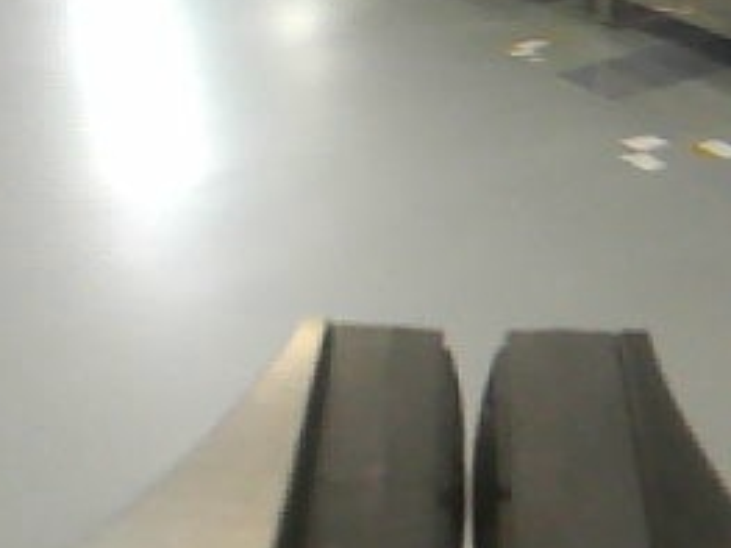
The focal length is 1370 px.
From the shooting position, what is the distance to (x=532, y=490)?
9.2cm

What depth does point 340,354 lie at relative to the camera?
0.367 feet

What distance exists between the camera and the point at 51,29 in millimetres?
2910

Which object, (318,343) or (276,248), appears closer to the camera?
(318,343)

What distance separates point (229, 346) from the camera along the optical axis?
6.066 ft

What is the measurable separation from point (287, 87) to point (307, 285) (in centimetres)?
73.3

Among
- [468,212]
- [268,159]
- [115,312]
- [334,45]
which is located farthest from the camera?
[334,45]

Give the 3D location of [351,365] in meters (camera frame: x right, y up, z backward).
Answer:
(-0.001, -0.007, -0.110)

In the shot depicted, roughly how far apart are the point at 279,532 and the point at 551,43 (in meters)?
2.76

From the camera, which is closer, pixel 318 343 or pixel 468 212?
pixel 318 343

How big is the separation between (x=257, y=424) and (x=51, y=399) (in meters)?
1.71

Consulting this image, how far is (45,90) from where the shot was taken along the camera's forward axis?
2.62 meters

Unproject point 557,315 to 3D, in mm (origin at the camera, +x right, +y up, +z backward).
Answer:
(263, -57, -1901)

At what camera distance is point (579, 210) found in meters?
2.15

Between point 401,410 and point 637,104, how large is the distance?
96.90 inches

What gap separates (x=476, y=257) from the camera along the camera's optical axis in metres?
2.04

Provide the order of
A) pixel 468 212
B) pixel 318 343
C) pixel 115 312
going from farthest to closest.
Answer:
pixel 468 212 → pixel 115 312 → pixel 318 343

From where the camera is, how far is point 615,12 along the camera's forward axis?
288.8cm

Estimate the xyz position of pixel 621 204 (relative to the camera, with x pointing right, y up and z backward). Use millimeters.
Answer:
(404, 109, -2160)

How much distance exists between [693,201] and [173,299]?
0.83 meters

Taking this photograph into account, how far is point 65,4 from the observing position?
3.04m

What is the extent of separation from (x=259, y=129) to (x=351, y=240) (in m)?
0.44

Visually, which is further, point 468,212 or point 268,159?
point 268,159
